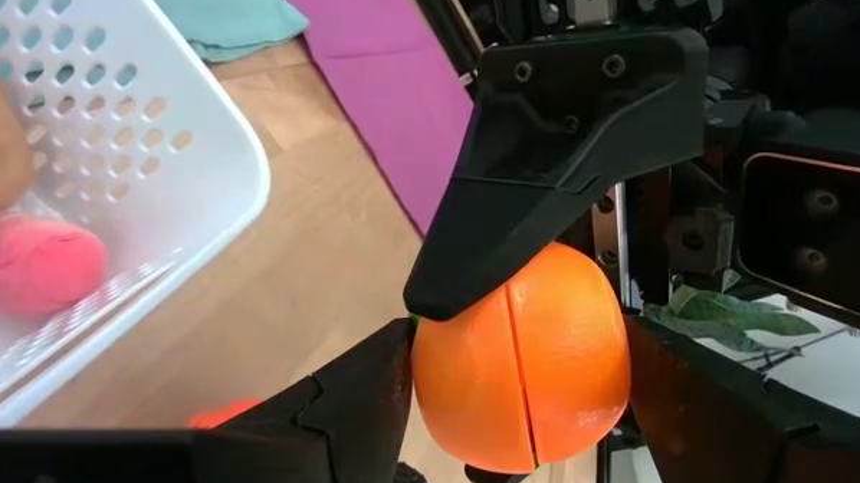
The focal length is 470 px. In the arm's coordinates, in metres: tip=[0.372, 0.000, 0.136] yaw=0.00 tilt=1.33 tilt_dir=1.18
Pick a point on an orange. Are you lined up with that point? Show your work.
Orange: pixel (521, 360)
Going straight down, the gripper lands at: (159, 456)
Error right in the image ≈ -0.011 m (as if seen from straight overhead; perspective puts the point's pixel right of the landing spot)
Error up in the image ≈ -0.015 m (as if seen from straight overhead; perspective puts the point's pixel above the landing spot)
Image right, in the arm's axes = (cos(yaw), sin(yaw)) = (cos(0.00), sin(0.00)) = (1.000, 0.000)
Image up, in the arm's axes = (-sin(yaw), cos(yaw)) = (0.000, 1.000)
Move = error right · image right + error up · image up = -0.011 · (1.000, 0.000) + (-0.015) · (0.000, 1.000) = (-0.011, -0.015) m
New position = tip + move = (0.372, 0.000) + (-0.011, -0.015) = (0.361, -0.015) m
Length of the move = √((-0.011)² + (-0.015)²) = 0.019 m
Lined up (within 0.02 m)? 0.019 < 0.02, so yes
